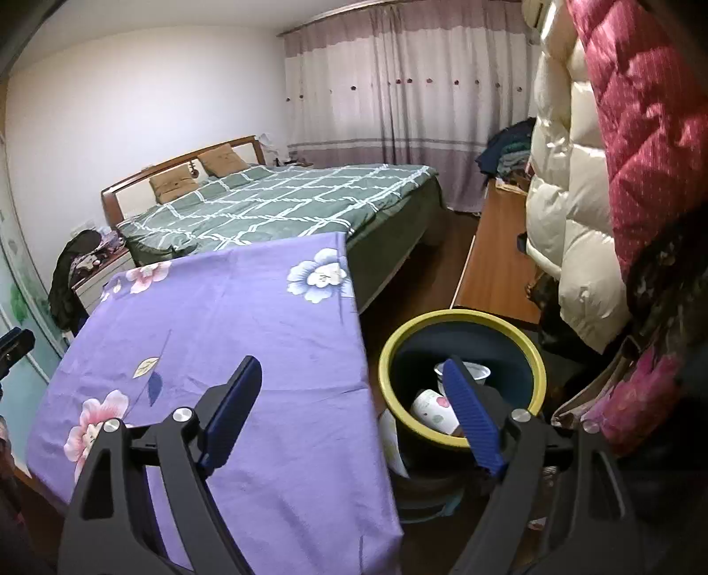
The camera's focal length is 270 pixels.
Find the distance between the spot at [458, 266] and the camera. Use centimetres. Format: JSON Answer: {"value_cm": 186.1}
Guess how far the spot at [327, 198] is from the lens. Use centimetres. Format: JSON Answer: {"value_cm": 139.7}
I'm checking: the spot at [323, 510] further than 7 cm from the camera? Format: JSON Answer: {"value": true}
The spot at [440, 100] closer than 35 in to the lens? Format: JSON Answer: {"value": false}
